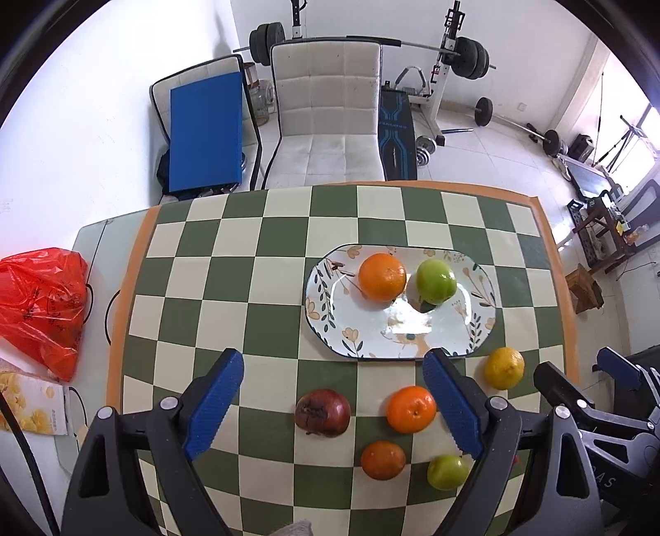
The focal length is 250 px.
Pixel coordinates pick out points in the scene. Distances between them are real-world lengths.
> The spot at pixel (x=444, y=211) to the spot at pixel (x=346, y=325), how far?
About 27.0 cm, straight-line.
> What's the camera depth reading for the spot at pixel (x=515, y=280)?
About 36.1 cm.
> Based on this photo, what's the distance between the spot at pixel (x=515, y=280) and the spot at pixel (x=202, y=420)?
Estimated: 47.3 cm.
